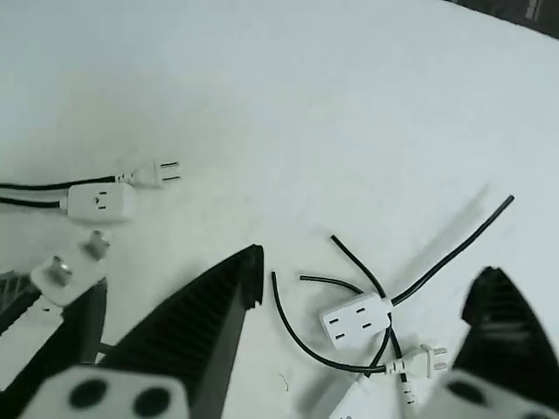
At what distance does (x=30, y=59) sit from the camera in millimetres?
354

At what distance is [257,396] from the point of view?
0.306 m

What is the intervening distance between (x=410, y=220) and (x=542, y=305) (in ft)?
0.417

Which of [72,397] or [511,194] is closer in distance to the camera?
[72,397]

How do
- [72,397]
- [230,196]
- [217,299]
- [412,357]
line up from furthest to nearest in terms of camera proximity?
[230,196] → [412,357] → [217,299] → [72,397]

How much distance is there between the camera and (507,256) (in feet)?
1.087

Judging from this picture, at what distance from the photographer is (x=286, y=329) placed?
1.036 feet

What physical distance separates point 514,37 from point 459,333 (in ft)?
0.901

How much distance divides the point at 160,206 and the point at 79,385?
27.1 cm

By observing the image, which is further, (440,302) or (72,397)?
(440,302)

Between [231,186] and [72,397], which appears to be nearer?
[72,397]

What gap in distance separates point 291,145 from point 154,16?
177 mm

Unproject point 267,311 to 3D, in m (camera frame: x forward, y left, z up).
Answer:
(0.318, 0.018, -0.082)

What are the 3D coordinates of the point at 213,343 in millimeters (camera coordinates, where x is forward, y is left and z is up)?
(89, 17, -30)

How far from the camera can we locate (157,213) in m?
0.330

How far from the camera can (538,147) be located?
349 millimetres

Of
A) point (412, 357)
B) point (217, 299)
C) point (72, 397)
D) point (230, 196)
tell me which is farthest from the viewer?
point (230, 196)

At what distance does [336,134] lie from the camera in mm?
346

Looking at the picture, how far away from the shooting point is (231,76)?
35.4cm

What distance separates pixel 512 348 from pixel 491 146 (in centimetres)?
30.1

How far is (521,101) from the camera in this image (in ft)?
1.169

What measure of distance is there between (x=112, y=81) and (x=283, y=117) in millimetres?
156

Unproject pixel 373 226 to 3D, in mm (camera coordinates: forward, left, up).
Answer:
(333, -71, -14)
